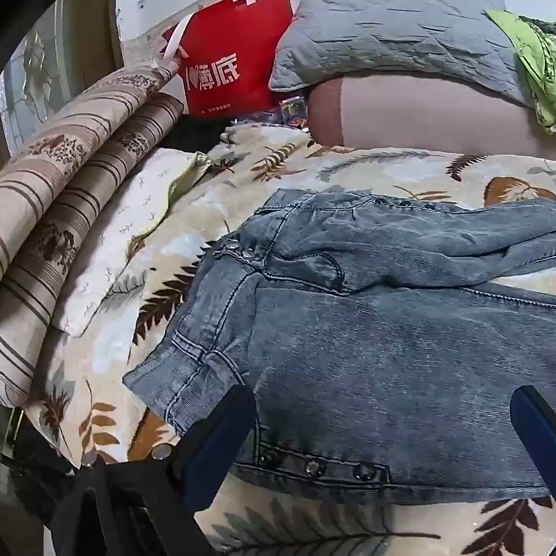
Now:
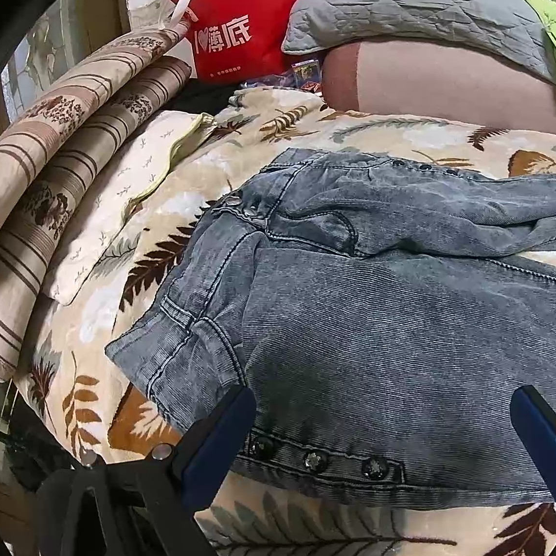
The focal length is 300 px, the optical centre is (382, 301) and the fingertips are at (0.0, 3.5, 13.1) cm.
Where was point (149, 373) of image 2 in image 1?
[167, 399]
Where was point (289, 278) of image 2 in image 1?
[286, 315]
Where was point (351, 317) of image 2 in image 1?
[340, 347]
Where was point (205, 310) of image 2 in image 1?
[214, 344]
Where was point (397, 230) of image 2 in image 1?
[378, 268]
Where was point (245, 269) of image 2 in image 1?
[247, 307]
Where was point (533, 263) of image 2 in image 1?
[504, 288]
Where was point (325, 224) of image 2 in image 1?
[315, 264]
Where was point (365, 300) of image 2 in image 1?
[351, 332]
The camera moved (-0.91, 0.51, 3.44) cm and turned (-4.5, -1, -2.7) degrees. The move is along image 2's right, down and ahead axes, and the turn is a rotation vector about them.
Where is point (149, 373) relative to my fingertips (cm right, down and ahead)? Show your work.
Match in image 1: (167, 399)
Lens distortion: significant, but it mostly cancels in the depth
Corrected for the turn = (167, 399) rotated by (4.5, 1, 2.7) degrees = (175, 363)
Parallax in x = 175 − 149 = 26 px
Pixels from centre = 175 − 382 = -207 px
Depth = (focal length × move right − pixels from centre × move ahead) / parallax = (300 × (-0.91) − (-207) × 3.44) / 26 = (-273 − (-712.08)) / 26 = 439.08 / 26 = 16.9 cm
Right of the camera ≈ -17.3 cm
Down from the camera ≈ 5.3 cm
Offset = (right, down, depth) − fingertips = (-17.3, 5.3, 16.9) − (0.0, 3.5, 13.1) = (-17.3, 1.8, 3.8) cm
Would the fingertips close on that exact spot? no
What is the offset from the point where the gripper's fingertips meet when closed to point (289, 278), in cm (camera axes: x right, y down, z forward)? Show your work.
Match in image 1: (286, 315)
Lens distortion: small
Corrected for the turn = (286, 315) rotated by (4.5, 1, 2.7) degrees = (292, 287)
Parallax in y = 287 − 278 = 9 px, too small to triangulate
Depth ≈ 19.5 cm
Right of the camera ≈ -6.2 cm
Down from the camera ≈ -1.5 cm
Offset = (right, down, depth) − fingertips = (-6.2, -1.5, 19.5) − (0.0, 3.5, 13.1) = (-6.2, -5.0, 6.4) cm
Would the fingertips close on that exact spot? no
